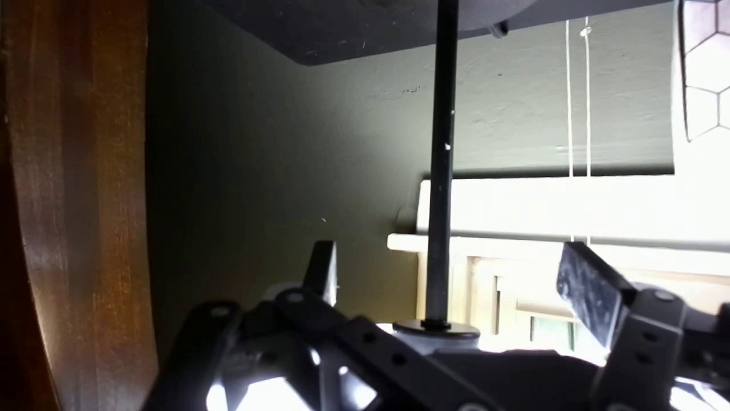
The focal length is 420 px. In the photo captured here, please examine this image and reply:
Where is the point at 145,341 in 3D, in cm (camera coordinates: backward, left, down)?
(-42.8, 22.8, 13.8)

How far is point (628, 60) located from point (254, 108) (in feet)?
1.572

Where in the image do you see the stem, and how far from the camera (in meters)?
(442, 148), 0.214 meters

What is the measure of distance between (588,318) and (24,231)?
0.405 m

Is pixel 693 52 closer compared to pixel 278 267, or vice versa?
pixel 693 52

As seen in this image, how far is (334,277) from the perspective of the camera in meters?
0.152

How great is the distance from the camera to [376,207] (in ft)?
1.728

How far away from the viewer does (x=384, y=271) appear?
518mm

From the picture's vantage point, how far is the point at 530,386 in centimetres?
8.6

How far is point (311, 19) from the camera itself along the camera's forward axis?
1.100ft

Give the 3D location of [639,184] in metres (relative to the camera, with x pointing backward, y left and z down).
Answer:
(-0.359, -0.232, -0.019)

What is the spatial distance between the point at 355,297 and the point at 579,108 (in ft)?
1.101

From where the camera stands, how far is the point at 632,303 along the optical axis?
0.377ft

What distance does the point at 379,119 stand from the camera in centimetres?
51.9

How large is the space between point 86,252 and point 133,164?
93 millimetres

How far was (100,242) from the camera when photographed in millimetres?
387

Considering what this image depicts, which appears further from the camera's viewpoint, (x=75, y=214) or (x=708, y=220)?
(x=75, y=214)

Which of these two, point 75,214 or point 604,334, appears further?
point 75,214
